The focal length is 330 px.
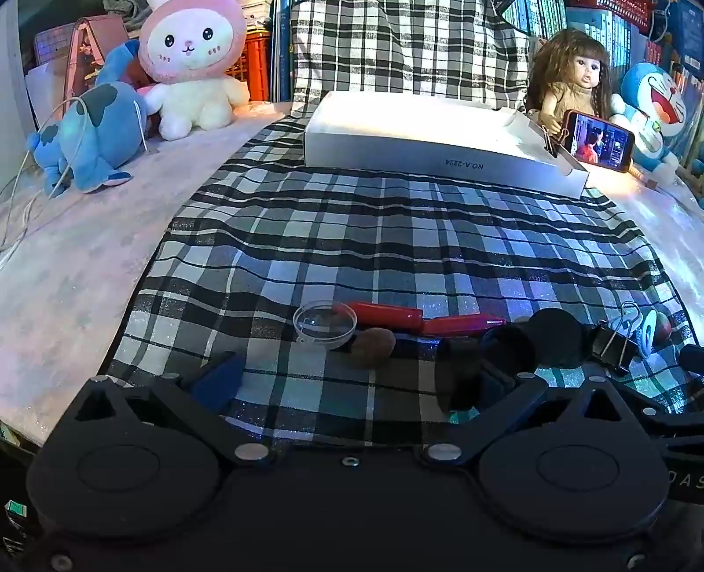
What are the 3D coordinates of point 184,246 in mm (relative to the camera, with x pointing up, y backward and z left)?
(21, -207, 115)

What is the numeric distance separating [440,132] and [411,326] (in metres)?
0.331

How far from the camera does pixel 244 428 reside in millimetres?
129

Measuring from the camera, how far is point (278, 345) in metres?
0.160

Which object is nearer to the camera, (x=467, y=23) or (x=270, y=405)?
(x=270, y=405)

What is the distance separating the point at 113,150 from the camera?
30.9 centimetres

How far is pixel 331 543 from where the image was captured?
0.038 meters

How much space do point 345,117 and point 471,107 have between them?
0.669 ft

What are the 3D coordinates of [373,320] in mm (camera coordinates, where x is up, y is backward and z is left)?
(-22, -168, -12)

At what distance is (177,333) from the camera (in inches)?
6.38

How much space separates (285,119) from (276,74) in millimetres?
154

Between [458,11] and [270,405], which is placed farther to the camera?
[458,11]

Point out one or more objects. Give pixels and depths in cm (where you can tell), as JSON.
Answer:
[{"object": "clear plastic cup", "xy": [324, 324]}, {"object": "red pen", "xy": [418, 317], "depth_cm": 16.8}, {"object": "plaid cloth", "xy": [396, 246], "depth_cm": 22.0}]

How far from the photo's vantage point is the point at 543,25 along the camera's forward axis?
0.436 m

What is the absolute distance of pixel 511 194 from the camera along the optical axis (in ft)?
0.929

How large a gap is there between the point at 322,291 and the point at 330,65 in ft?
1.386

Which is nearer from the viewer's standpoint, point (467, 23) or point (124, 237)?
point (124, 237)

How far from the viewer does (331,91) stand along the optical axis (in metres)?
0.445
